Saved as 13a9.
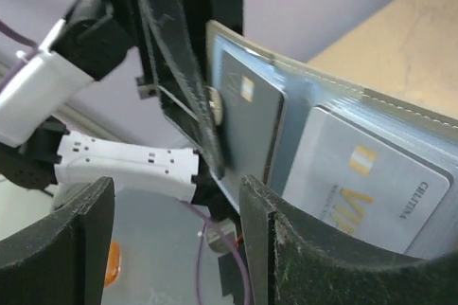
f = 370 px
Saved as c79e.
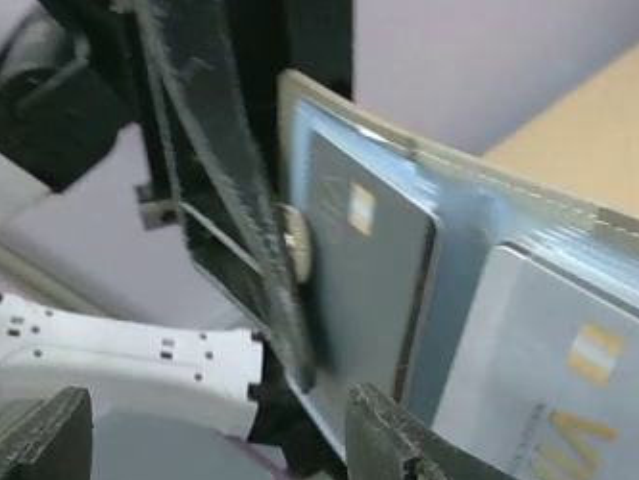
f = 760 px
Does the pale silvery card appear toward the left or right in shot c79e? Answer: Right.
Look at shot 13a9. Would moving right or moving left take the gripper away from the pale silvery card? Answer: Left.
